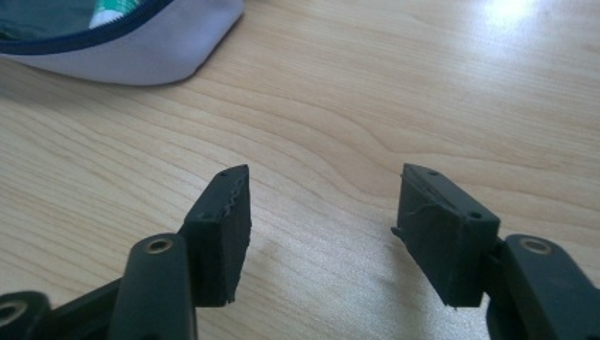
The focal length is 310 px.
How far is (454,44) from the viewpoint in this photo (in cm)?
17.4

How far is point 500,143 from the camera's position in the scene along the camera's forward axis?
13.2 centimetres

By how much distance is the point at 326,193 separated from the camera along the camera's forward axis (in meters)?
0.126

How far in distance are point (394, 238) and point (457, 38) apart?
5.20 inches

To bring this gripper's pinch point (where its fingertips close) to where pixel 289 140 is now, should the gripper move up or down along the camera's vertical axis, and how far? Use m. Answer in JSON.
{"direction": "up", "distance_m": 0.022}

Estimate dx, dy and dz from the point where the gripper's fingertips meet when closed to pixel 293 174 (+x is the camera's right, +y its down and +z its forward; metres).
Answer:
(-0.011, -0.006, 0.021)

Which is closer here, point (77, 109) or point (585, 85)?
point (585, 85)

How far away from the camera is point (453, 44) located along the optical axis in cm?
17.4

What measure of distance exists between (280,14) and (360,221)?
0.160 meters

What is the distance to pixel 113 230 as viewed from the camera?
126 mm

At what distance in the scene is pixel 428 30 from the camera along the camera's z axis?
18.4cm

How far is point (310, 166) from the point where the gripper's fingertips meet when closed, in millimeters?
25

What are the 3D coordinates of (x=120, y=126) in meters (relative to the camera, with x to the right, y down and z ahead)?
(-0.093, -0.023, 0.160)

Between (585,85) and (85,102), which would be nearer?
(585,85)

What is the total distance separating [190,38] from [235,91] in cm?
3.8

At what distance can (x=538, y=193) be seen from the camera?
117 millimetres

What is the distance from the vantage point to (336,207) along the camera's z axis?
0.401ft

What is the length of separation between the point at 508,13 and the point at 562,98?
7.5 centimetres

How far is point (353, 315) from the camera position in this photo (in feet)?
0.328

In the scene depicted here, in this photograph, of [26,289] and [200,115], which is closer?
[26,289]

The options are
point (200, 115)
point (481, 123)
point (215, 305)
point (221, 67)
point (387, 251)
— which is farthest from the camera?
point (221, 67)

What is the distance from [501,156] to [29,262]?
197 mm

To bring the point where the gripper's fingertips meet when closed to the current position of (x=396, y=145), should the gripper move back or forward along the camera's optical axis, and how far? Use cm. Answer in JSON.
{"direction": "forward", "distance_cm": 2.4}

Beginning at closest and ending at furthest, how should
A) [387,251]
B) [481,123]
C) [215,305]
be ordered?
[215,305]
[387,251]
[481,123]

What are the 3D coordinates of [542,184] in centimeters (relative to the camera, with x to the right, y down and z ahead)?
(9.6, 0.5, 11.9)

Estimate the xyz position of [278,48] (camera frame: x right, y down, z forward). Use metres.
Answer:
(-0.013, -0.074, 0.187)

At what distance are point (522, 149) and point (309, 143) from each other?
0.091m
